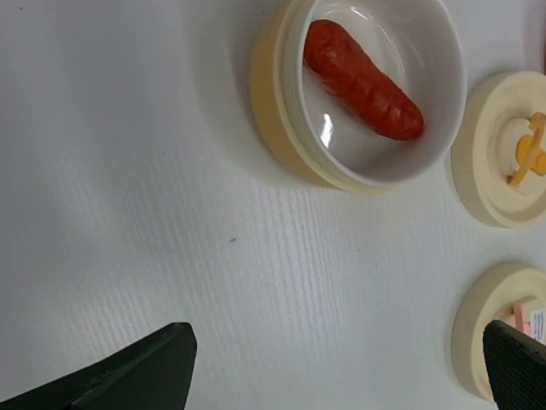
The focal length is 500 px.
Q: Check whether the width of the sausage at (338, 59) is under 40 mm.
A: Yes.
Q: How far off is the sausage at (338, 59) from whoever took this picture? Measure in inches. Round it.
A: Approx. 10 in.
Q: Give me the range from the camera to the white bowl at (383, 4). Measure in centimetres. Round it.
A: Approx. 28 cm.
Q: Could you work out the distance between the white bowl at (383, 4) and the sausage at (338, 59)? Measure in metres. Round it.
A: Approx. 0.06 m.
